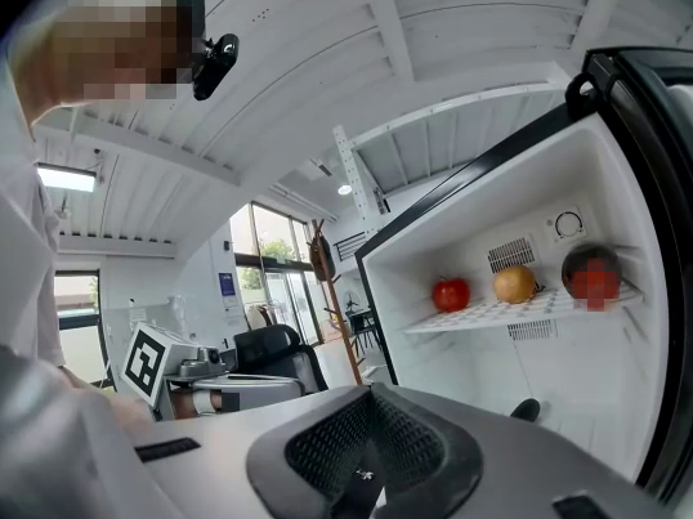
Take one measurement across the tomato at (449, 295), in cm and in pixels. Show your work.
Physical size ~ 7.8 cm
Opposite edges: (432, 295), (469, 295)
Apparent size = 469 - 432 = 37 px
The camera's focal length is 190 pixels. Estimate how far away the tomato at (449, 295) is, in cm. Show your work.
Distance = focal length * physical size / apparent size = 190 * 7.8 / 37 = 40.1 cm
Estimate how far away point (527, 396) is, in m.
0.321
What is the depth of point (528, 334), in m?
0.318
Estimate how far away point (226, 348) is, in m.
2.642
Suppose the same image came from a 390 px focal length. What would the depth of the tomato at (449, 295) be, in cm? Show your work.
Distance = focal length * physical size / apparent size = 390 * 7.8 / 37 = 82.2 cm
